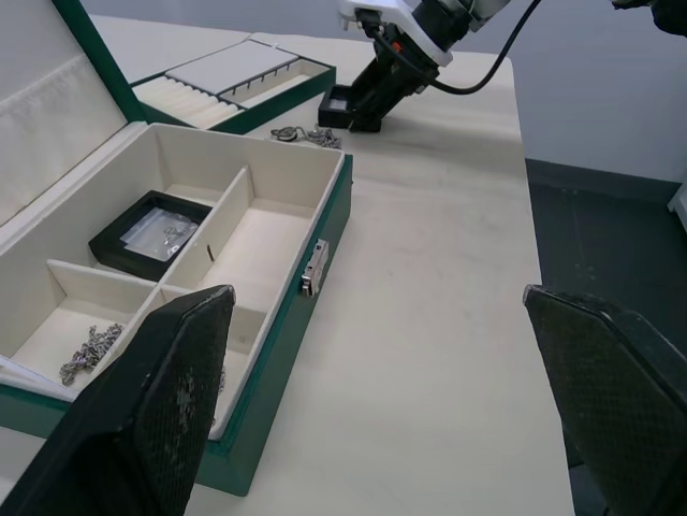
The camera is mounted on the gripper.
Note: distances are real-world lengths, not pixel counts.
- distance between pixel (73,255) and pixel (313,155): 0.177 meters
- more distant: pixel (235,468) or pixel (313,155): pixel (313,155)
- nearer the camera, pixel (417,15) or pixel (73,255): pixel (73,255)
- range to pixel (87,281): 0.260 meters
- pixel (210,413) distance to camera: 0.084 meters
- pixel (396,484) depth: 0.208 meters
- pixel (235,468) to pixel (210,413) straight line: 0.111 meters
